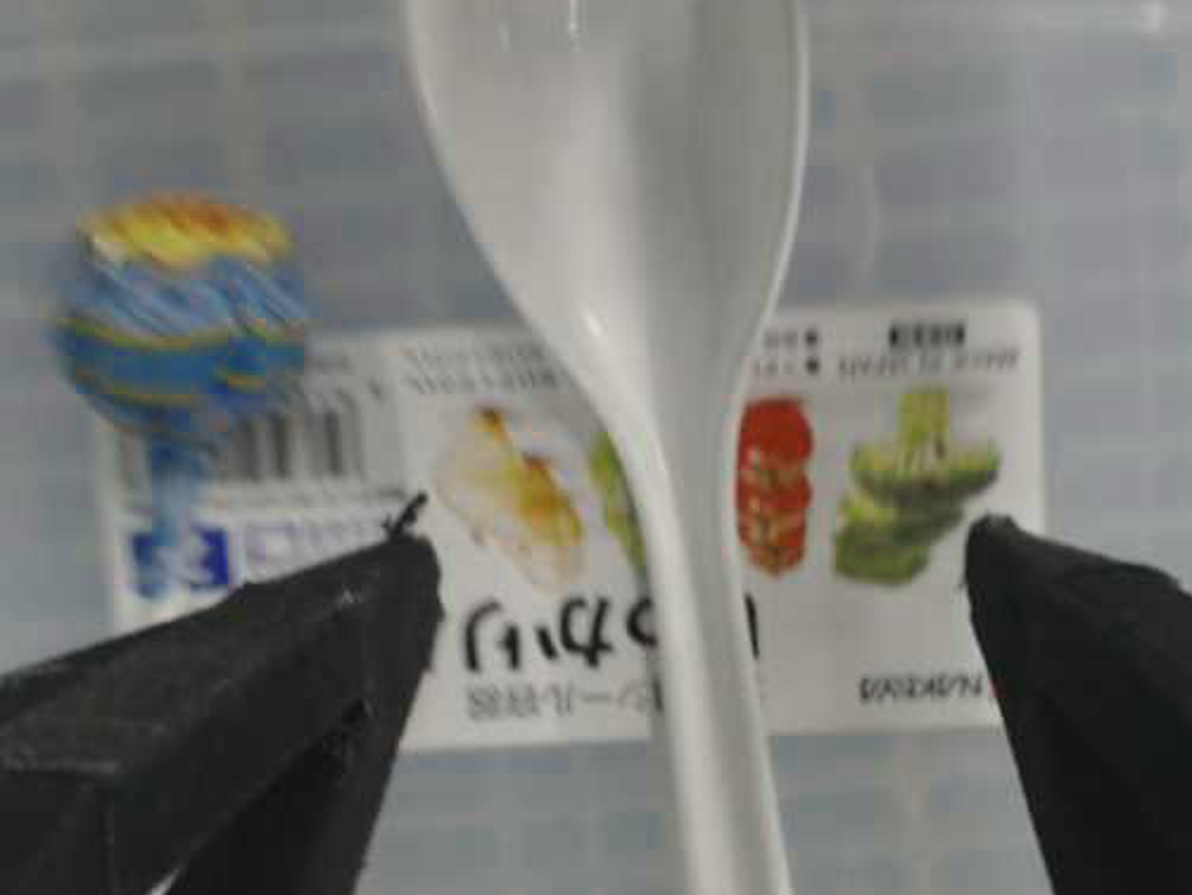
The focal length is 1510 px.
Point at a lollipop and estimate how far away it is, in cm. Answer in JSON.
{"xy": [181, 324], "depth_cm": 15.8}
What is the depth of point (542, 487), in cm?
18.8
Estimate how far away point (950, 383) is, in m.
0.185
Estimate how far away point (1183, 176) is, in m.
0.182
